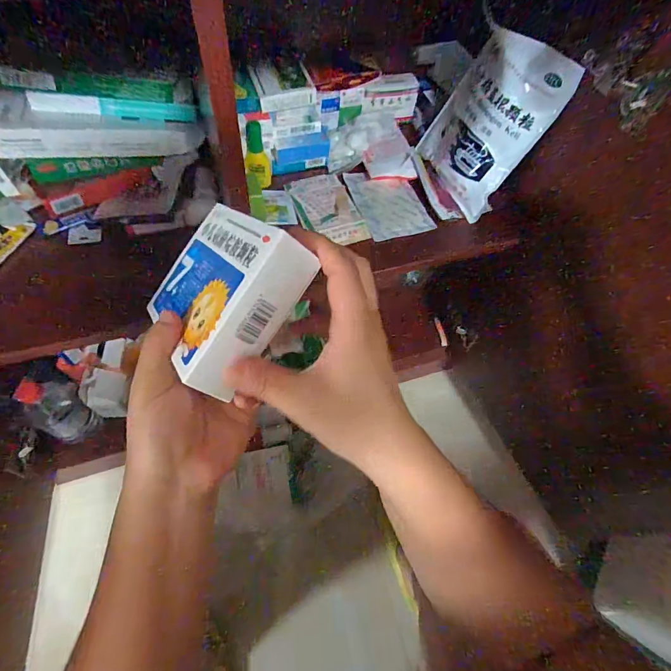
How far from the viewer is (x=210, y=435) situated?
0.256 metres

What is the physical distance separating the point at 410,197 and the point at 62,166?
0.460m

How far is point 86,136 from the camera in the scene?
1.609ft

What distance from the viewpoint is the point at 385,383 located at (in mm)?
245

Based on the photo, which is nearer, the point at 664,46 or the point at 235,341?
the point at 235,341

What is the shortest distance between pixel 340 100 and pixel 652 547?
2.670ft

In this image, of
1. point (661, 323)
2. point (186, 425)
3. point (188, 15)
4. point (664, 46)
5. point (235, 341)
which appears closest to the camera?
point (235, 341)

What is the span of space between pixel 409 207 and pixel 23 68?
0.486m

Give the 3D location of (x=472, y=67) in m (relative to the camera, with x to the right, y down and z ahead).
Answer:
(0.192, -0.375, 0.563)

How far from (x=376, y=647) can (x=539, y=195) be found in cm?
81.0

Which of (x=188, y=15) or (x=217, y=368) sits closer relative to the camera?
(x=217, y=368)

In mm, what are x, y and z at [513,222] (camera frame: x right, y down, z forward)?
(252, -160, 571)

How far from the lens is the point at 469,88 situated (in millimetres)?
562

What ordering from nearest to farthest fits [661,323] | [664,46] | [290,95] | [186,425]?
1. [186,425]
2. [664,46]
3. [661,323]
4. [290,95]

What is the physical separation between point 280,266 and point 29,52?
1.491ft

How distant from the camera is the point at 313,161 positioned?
0.618 m

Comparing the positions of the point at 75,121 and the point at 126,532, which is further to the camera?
the point at 75,121

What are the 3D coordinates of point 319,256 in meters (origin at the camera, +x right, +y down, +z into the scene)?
(-0.009, -0.045, 0.229)

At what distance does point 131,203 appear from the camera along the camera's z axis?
0.531m

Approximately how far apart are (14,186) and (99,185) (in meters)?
0.138

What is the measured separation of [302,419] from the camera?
0.750 ft

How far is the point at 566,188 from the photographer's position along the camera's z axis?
1.616ft

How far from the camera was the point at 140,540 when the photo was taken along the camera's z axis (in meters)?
0.230
